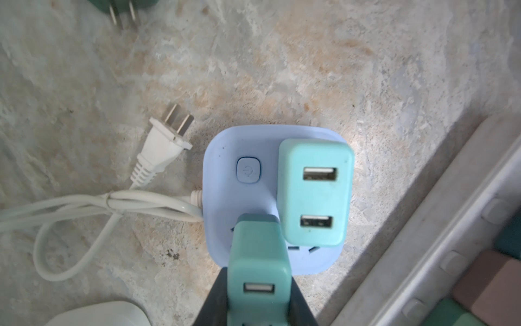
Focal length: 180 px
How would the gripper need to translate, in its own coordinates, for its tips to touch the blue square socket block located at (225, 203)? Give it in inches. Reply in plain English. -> Approximately 0.6 inches to the left, 0.9 inches up and 1.2 inches forward.
